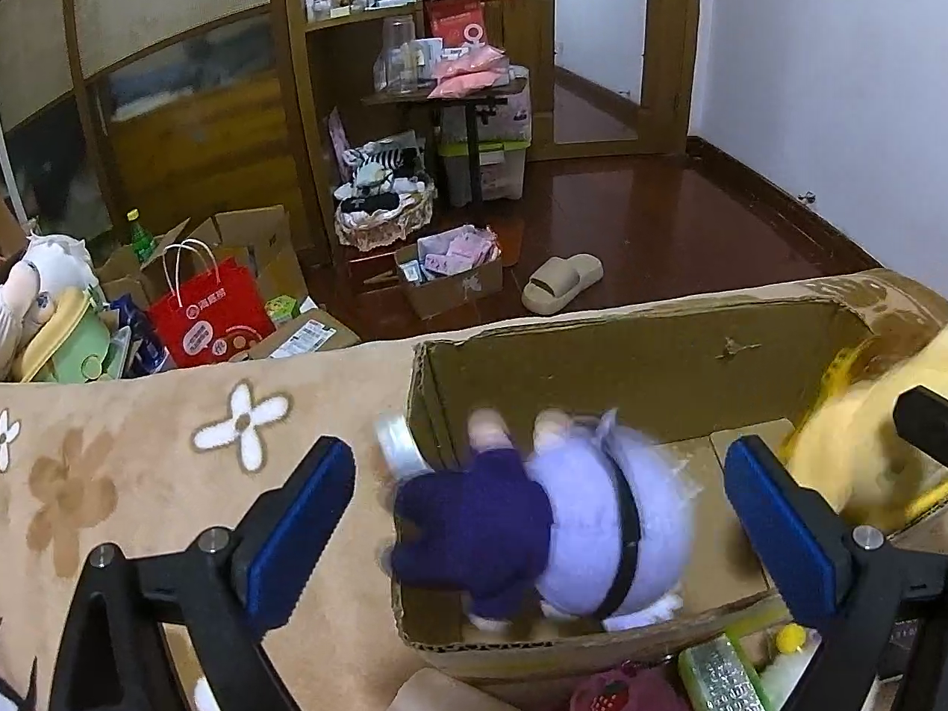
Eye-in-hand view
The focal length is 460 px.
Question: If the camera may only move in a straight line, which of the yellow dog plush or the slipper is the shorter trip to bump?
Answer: the yellow dog plush

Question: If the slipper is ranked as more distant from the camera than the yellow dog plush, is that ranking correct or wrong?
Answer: correct

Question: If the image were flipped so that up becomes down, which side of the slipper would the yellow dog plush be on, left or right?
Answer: right

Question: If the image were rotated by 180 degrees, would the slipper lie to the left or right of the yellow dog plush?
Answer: right

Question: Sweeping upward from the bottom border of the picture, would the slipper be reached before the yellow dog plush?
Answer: no

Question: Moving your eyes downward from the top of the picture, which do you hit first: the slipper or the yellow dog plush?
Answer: the slipper

